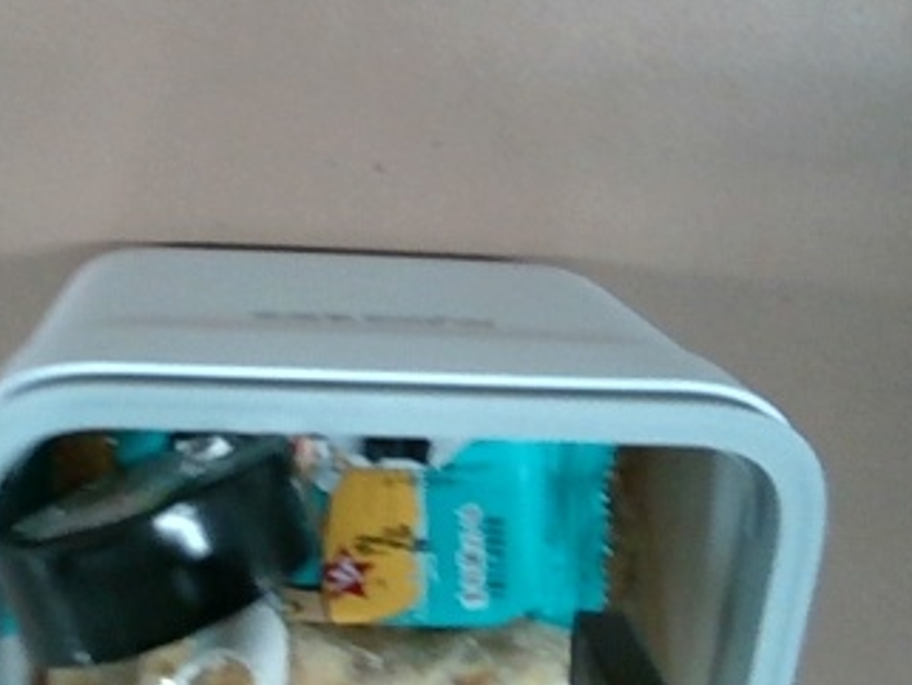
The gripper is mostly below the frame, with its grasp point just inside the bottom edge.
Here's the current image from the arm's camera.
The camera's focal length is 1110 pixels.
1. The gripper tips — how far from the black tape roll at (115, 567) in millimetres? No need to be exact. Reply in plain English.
roughly 28 millimeters
